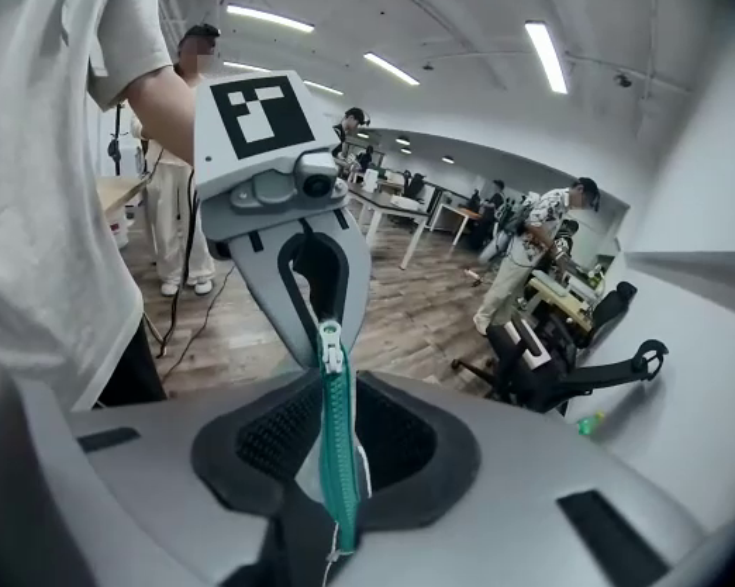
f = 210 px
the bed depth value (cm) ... Not in frame
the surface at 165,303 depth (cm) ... 106
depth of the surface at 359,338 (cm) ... 151
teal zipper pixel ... 337,445
